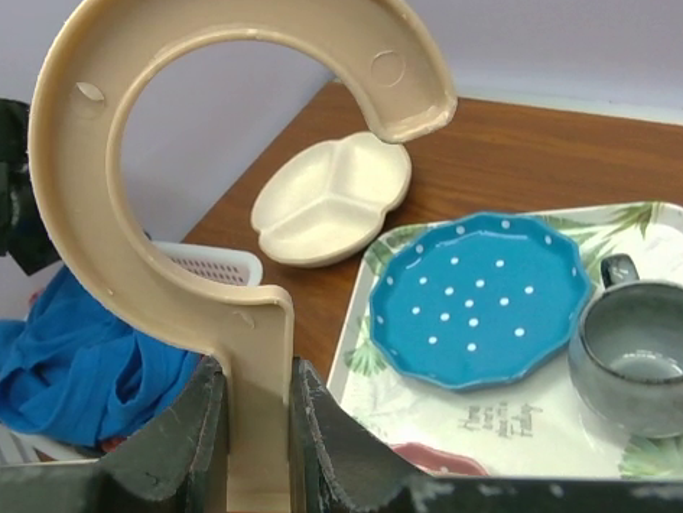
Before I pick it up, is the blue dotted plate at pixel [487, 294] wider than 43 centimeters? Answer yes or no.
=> No.
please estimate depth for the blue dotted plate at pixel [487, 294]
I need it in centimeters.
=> Its depth is about 52.8 centimeters.
